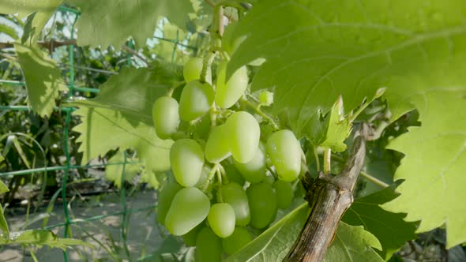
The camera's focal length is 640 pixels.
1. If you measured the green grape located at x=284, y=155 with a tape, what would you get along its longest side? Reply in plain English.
Roughly 2 centimetres.
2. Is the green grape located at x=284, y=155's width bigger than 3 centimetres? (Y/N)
N
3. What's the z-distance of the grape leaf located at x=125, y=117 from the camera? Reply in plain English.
It's 39 centimetres away.
